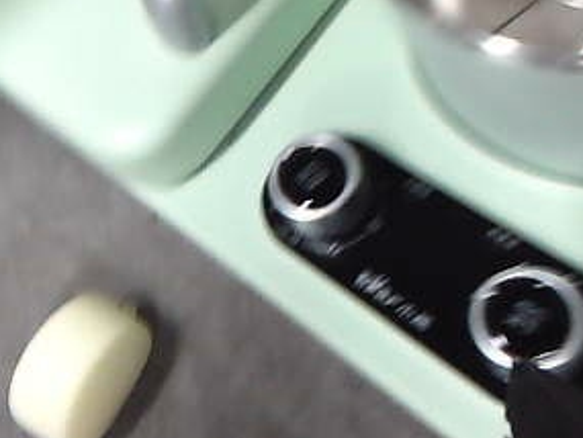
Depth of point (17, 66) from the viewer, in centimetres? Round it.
37 centimetres.

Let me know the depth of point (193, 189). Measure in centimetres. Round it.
36 centimetres.

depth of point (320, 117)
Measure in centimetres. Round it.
36 centimetres.

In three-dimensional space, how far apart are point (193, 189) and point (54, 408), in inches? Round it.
4 inches.

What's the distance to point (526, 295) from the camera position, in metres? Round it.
0.29 metres.

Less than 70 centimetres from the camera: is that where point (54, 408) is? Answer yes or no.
Yes.

